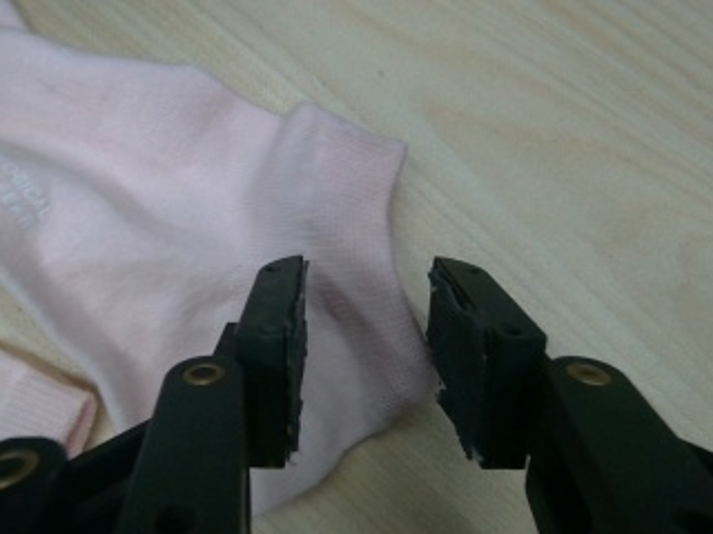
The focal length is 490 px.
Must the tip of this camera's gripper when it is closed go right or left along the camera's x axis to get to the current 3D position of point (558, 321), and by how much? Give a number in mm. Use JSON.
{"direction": "right", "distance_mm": 48}

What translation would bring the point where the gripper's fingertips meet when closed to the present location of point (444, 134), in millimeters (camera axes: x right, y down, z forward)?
(22, -42, 20)

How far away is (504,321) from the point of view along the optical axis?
7.4 cm

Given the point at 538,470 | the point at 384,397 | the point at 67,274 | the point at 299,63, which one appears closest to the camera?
the point at 538,470

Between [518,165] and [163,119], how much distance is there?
0.295 feet

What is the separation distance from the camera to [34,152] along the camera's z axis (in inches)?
3.99

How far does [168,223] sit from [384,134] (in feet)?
0.20

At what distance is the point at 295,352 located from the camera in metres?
0.08

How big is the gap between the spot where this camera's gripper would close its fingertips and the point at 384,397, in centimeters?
2.4

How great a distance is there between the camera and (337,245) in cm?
9.8

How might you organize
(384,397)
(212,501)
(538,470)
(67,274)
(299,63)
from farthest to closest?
(299,63)
(384,397)
(67,274)
(538,470)
(212,501)

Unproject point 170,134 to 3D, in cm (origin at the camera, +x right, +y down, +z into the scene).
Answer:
(-4.1, -2.9, 10.4)

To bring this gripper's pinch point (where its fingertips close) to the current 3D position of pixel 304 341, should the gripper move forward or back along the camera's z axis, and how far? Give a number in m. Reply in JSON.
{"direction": "back", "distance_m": 0.023}

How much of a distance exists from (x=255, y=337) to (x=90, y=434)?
60 millimetres

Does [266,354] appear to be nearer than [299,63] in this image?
Yes

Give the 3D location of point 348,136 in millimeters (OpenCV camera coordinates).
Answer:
(-2, -28, 105)

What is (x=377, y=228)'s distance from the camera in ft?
0.33

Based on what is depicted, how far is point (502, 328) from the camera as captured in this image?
7.3 cm

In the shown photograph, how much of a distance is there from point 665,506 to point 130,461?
59 millimetres

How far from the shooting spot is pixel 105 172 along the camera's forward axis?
101 millimetres

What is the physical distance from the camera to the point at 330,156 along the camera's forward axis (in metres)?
0.10

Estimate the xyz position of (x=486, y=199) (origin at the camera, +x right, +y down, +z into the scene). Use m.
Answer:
(0.034, -0.018, 0.129)

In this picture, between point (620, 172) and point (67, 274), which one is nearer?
point (67, 274)

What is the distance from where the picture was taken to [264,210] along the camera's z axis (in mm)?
100

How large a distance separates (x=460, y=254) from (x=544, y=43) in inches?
2.72

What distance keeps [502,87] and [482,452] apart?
10.2 cm

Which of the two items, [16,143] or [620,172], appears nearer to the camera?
[16,143]
